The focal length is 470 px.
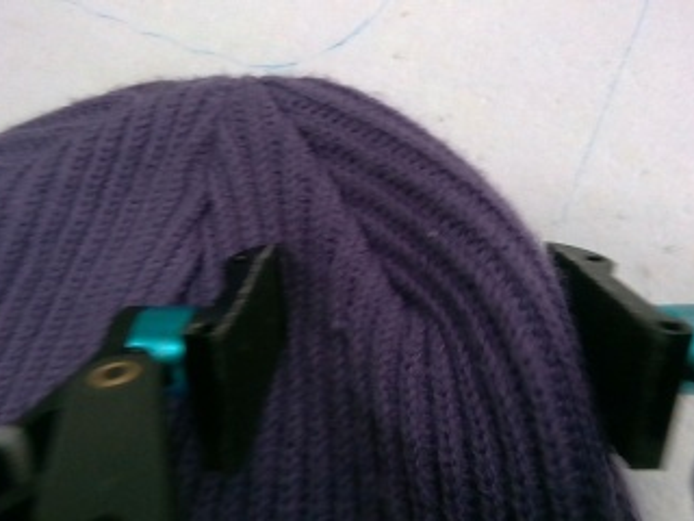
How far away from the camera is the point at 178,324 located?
0.069 meters

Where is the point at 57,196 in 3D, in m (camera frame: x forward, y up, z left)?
(0.098, 0.013, 0.059)

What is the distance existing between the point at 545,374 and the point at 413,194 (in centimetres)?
3.8

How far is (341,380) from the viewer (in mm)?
79

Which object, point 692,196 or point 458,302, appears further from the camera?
point 692,196

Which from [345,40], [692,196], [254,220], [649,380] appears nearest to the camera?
[649,380]

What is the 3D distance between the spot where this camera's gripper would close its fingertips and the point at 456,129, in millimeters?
48

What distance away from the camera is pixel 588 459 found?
69mm

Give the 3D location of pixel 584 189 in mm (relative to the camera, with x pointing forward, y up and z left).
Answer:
(117, 18, -60)

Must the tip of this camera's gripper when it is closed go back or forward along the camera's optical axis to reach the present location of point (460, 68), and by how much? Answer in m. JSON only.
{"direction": "forward", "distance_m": 0.022}

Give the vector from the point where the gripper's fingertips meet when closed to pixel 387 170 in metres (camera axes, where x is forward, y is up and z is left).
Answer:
(-0.025, 0.023, 0.005)

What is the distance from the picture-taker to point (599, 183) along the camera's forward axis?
0.384 ft

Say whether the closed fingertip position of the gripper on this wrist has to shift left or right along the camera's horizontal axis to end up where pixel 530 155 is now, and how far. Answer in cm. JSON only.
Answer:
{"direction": "right", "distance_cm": 3.6}

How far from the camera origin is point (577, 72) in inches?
5.08

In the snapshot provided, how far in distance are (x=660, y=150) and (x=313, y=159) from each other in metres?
0.092

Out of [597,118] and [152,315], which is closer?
[152,315]

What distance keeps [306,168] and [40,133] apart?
0.205 ft

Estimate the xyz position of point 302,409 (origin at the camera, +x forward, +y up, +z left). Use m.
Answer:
(0.079, -0.025, 0.007)

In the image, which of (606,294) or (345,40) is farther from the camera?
(345,40)

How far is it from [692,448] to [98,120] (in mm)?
135

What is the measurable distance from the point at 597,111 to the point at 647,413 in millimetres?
90

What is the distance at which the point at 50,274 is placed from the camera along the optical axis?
0.311 feet

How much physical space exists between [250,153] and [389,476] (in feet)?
0.209

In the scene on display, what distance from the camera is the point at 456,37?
13.8cm

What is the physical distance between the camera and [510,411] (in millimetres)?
72

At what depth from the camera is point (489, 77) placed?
132 millimetres

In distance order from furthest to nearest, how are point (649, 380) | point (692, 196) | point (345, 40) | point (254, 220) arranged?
point (345, 40) → point (692, 196) → point (254, 220) → point (649, 380)
